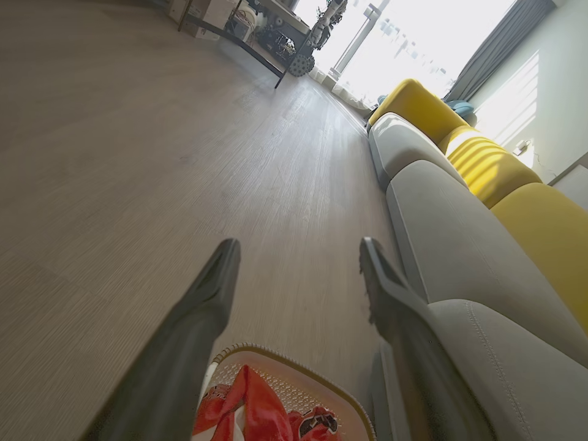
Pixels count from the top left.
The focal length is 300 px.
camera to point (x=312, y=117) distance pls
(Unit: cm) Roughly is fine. About 233 centimetres from the camera.
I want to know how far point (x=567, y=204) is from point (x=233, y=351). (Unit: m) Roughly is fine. My estimate is 1.86 metres.
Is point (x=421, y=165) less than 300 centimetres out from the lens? Yes.
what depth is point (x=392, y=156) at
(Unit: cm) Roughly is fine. The camera is 199 centimetres from point (x=392, y=156).
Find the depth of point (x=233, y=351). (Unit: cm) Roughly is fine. Approximately 46 centimetres.
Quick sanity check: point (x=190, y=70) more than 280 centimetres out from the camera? No.
